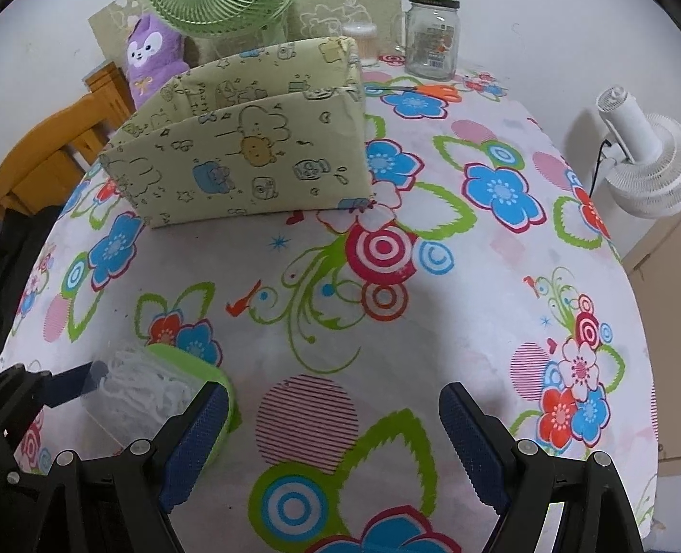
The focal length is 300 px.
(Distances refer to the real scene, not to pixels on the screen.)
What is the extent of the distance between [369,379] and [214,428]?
92mm

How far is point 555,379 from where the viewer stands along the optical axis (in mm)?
143

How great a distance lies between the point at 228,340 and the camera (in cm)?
17.5

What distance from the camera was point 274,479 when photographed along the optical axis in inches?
5.14

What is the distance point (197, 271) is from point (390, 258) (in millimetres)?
142

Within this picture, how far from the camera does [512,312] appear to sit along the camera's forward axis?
0.557 feet

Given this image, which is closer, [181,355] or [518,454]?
[518,454]

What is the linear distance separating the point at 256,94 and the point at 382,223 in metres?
0.200

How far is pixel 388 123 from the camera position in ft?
0.944

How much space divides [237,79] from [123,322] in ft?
0.843

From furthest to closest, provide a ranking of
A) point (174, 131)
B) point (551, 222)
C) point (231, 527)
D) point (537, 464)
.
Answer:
point (551, 222)
point (174, 131)
point (231, 527)
point (537, 464)

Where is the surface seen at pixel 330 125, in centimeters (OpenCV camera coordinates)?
(-0.5, -8.7, 15.4)

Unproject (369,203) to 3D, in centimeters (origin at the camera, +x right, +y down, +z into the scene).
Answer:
(2.1, -5.4, 21.4)

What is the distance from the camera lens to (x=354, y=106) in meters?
0.146

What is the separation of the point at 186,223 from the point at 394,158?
7.70 inches

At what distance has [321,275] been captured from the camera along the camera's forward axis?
19.5 centimetres

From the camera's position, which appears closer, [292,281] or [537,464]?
[537,464]

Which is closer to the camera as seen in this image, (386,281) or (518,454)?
(518,454)

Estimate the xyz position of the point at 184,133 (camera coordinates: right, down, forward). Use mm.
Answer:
(-96, -92, 151)

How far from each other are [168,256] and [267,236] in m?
0.090

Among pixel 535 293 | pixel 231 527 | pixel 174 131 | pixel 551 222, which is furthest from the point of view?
pixel 551 222

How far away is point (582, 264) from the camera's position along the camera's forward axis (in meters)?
0.184

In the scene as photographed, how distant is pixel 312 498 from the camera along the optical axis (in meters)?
0.124
